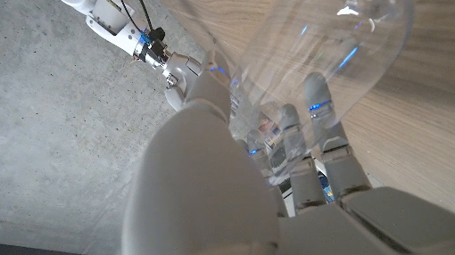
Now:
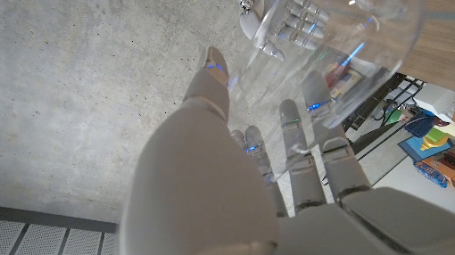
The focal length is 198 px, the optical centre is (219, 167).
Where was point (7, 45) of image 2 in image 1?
out of view
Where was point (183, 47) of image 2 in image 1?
[130, 80]
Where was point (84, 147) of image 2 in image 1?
out of view
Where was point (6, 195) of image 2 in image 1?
out of view
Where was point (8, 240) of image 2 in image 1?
out of view
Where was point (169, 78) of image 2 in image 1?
[113, 106]
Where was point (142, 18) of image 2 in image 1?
[88, 47]
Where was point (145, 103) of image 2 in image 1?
[84, 125]
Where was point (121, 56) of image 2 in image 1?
[61, 77]
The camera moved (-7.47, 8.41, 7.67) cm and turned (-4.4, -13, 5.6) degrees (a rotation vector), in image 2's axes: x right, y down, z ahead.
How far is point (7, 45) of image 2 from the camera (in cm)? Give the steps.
Match in image 1: out of view, so can't triangulate
Estimated depth ≈ 74.6 cm
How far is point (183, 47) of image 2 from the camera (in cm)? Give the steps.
Match in image 1: (130, 80)
Lens distortion: small, but non-square pixels can throw off triangulation
Estimated depth ≈ 89.7 cm
